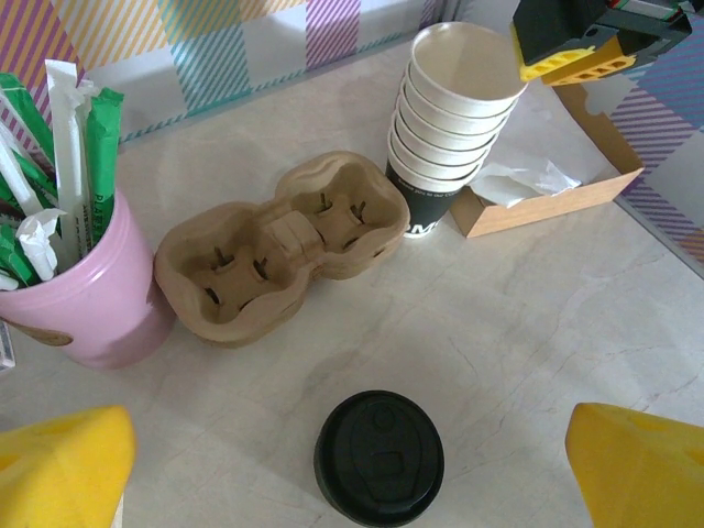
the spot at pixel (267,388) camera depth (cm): 37.5
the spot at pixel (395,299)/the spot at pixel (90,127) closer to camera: spot at pixel (90,127)
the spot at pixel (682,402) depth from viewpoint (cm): 40.9
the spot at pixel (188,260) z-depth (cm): 35.5
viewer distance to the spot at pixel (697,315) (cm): 45.8
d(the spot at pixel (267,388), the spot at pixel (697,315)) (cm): 45.6
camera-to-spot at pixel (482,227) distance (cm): 46.0
